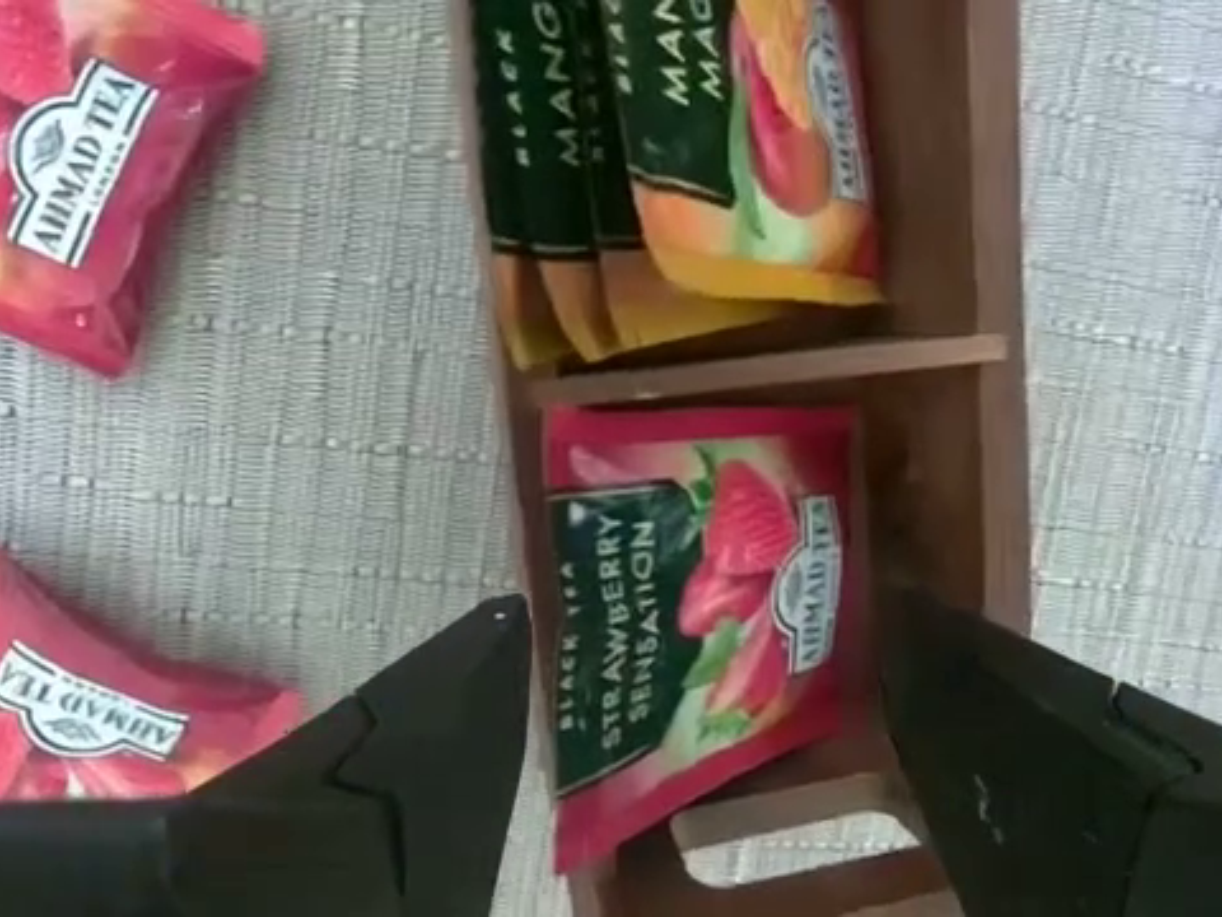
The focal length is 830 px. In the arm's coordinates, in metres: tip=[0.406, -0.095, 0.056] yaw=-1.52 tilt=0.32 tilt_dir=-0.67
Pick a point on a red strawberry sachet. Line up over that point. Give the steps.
Red strawberry sachet: pixel (688, 612)
Going straight down, the gripper lands at: (678, 593)
Offset right in the picture ≈ 0.002 m
Offset up in the picture ≈ -0.003 m
Picture right, in the arm's axes = (cos(yaw), sin(yaw)) = (cos(-1.52), sin(-1.52)) = (0.051, -0.999)
Picture up, in the arm's axes = (-sin(yaw), cos(yaw)) = (0.999, 0.051)
Move = offset right * picture right + offset up * picture up = 0.002 * (0.051, -0.999) + (-0.003) * (0.999, 0.051) = (-0.003, -0.002) m
Goal = tip + move = (0.406, -0.095) + (-0.003, -0.002) = (0.403, -0.097) m
Distance to move = sqrt((-0.003)^2 + (-0.002)^2) = 0.004 m
Already lined up (within 0.02 m)? 0.004 < 0.02, so yes
